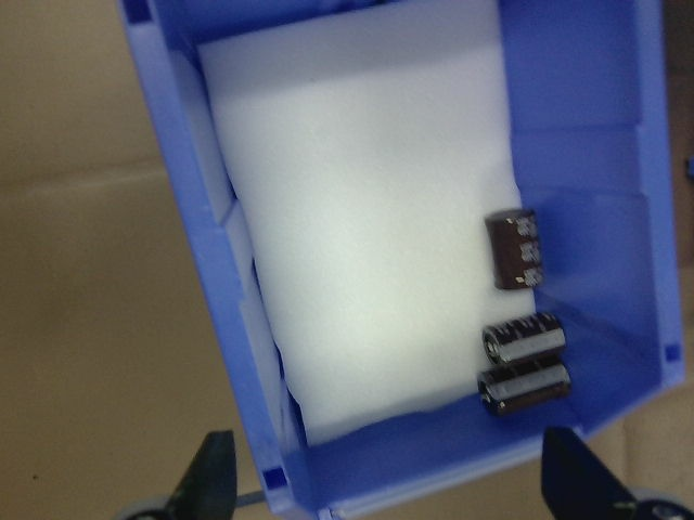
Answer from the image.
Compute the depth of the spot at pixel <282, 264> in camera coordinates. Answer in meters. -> Estimated at 0.305 metres.
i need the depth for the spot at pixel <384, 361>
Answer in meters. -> 0.327 metres or so.
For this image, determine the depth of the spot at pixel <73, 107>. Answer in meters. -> Depth: 0.285 metres.
